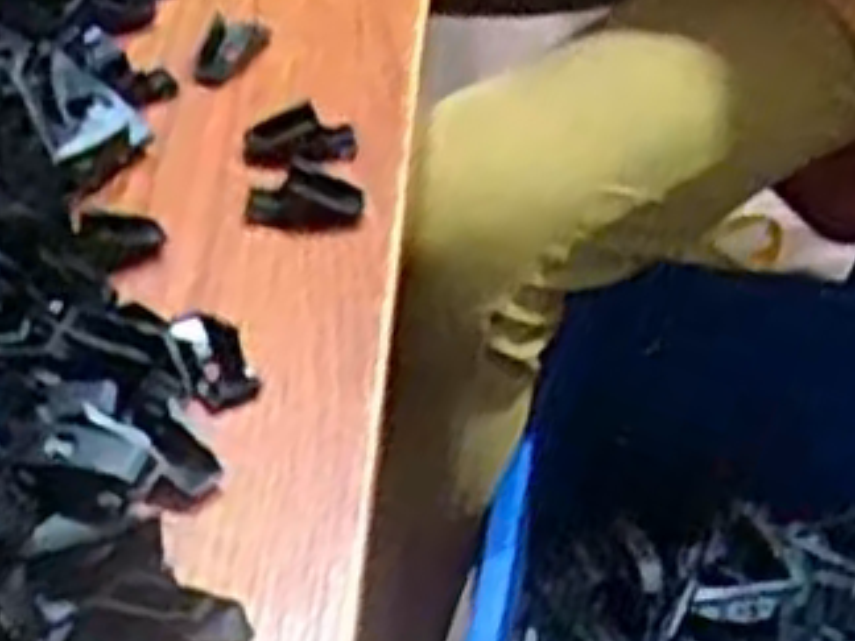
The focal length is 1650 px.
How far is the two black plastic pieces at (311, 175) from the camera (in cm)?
59.6
